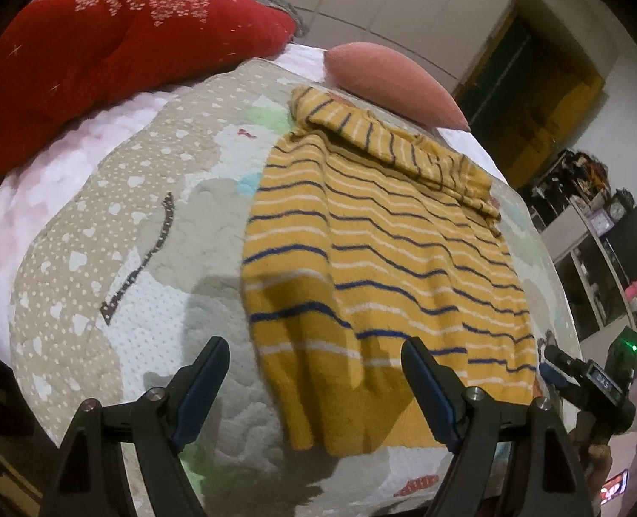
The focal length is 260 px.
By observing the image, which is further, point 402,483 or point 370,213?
point 370,213

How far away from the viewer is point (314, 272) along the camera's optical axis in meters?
0.15

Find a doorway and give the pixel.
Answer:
(527, 60)

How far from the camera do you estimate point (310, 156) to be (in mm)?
253

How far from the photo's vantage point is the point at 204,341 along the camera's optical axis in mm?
135

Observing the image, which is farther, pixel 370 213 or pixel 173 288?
pixel 370 213

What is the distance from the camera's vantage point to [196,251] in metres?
0.17

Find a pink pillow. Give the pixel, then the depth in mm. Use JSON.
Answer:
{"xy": [395, 86], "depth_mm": 514}

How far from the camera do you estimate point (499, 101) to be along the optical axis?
2.21 metres

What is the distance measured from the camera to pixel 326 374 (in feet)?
0.41

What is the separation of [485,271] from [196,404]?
33.5 cm

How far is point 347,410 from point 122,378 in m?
0.13

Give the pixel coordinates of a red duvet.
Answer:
(106, 56)

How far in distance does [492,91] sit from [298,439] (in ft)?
11.97

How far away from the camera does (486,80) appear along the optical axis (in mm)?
2065

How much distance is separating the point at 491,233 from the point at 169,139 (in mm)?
473

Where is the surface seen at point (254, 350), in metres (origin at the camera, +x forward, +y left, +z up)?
(0.144, 0.038, -0.054)

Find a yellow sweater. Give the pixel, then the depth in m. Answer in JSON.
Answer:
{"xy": [382, 256], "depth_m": 0.224}

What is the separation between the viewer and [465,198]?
14.26 inches

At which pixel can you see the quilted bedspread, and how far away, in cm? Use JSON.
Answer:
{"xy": [106, 239], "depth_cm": 14.4}

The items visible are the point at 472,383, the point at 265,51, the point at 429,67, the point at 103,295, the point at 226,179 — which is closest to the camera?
the point at 103,295

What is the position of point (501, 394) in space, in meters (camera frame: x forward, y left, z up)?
(0.166, -0.163, -0.118)
